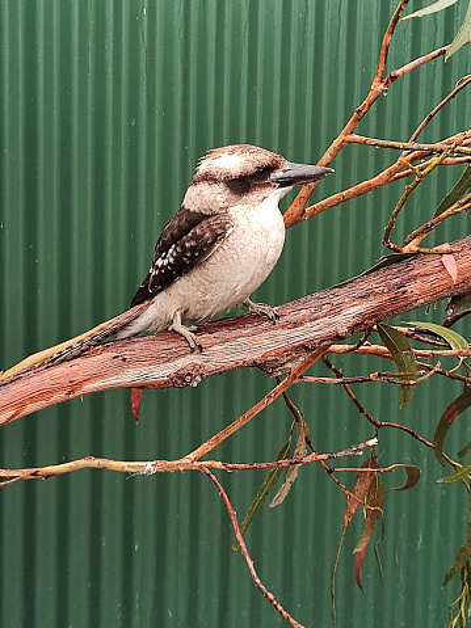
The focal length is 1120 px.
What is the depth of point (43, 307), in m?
1.33
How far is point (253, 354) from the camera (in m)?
0.99
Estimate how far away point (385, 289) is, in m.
0.99
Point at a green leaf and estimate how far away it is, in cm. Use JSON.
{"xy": [264, 490], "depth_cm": 109.1}
